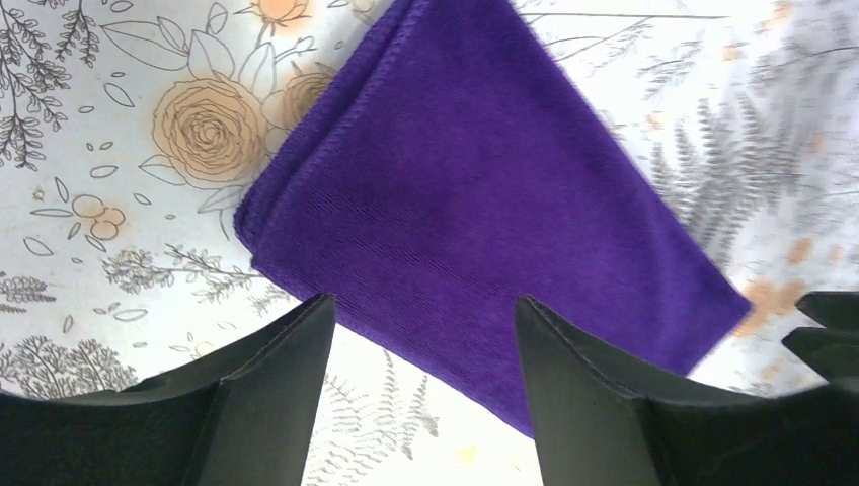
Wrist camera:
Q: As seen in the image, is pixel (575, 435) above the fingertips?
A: No.
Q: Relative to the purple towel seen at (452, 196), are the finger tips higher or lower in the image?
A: In the image, the finger tips appear lower than the purple towel seen at (452, 196).
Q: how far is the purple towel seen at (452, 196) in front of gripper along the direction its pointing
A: I'd say 6.6 cm.
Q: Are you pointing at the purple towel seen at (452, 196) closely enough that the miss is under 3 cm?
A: Yes.
